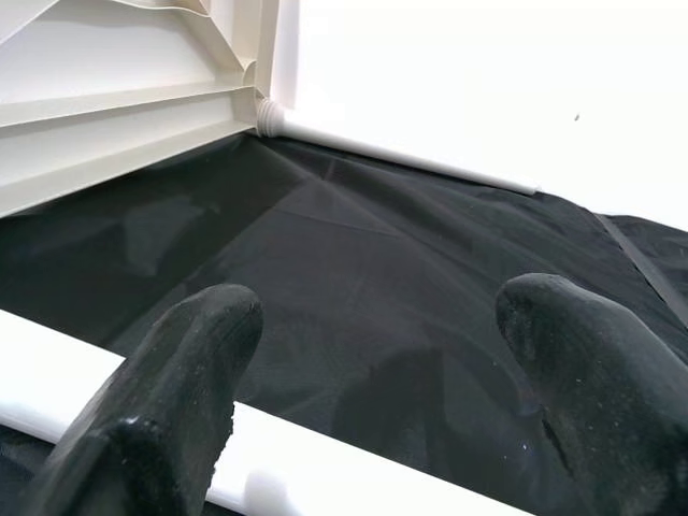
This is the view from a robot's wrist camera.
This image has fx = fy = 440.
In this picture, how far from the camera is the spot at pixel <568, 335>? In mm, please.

The camera is 76 mm from the spot at pixel <568, 335>.

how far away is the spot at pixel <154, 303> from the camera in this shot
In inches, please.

The camera is 8.9 in from the spot at pixel <154, 303>.

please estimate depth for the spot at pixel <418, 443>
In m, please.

Looks like 0.172 m.

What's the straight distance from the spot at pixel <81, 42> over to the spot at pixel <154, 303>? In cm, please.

About 22.0 cm, straight-line.

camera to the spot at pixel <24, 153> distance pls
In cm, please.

Around 29.5 cm.

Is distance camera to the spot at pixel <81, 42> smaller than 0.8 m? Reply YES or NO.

YES

